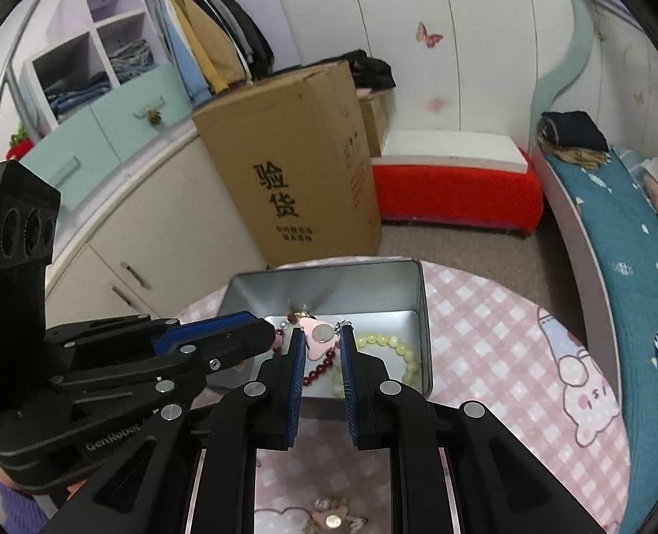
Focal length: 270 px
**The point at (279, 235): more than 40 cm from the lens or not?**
Yes.

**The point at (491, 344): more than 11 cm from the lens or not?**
Yes.

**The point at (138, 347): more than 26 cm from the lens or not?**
No.

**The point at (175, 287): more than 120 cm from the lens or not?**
No.

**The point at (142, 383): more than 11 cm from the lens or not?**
No.

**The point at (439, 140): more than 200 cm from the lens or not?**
No.

